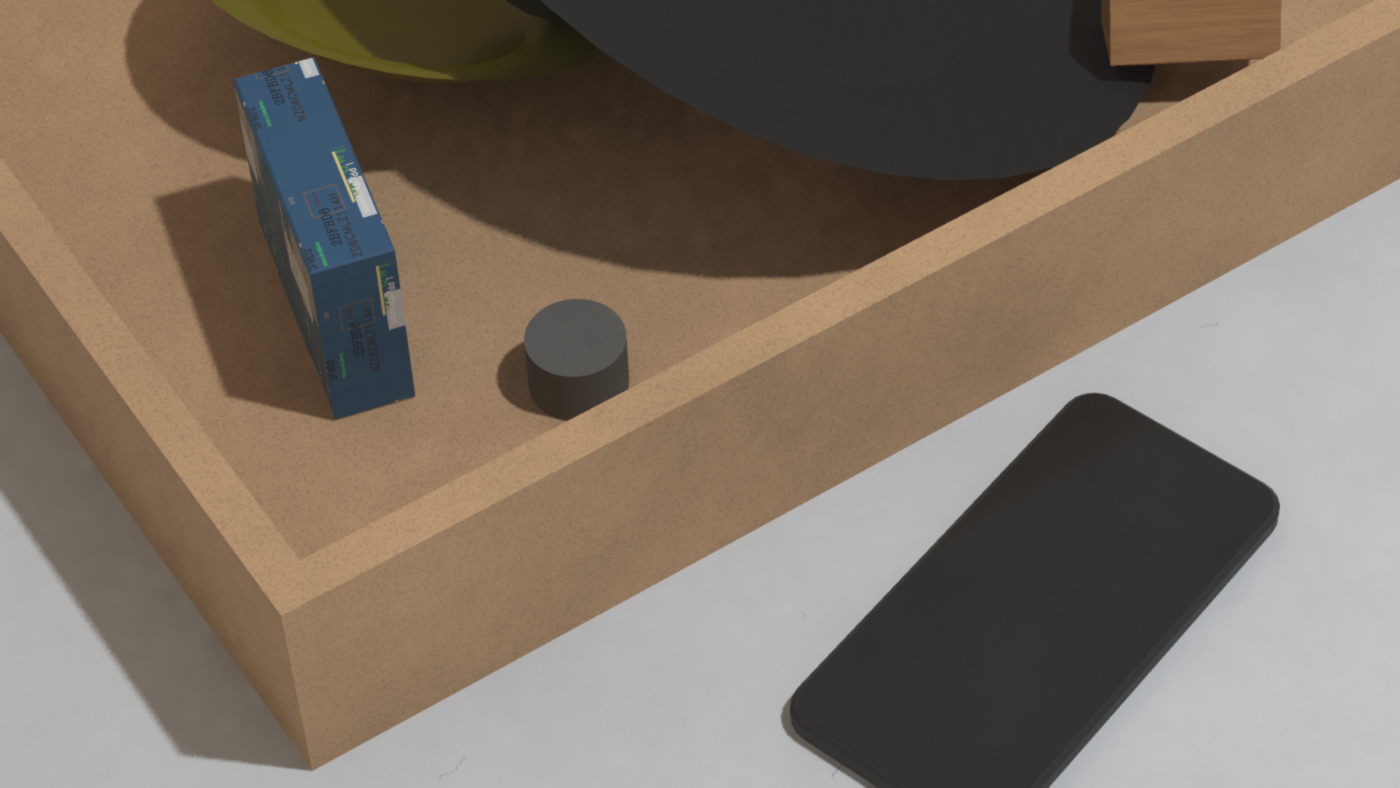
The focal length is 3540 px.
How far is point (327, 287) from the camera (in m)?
1.040
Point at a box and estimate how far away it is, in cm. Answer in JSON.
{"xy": [325, 238], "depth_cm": 104.1}
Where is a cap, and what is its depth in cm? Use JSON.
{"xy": [575, 357], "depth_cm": 107.1}
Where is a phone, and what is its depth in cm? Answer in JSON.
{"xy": [1037, 607], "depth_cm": 102.7}
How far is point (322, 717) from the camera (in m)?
0.993
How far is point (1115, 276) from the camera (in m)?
1.081
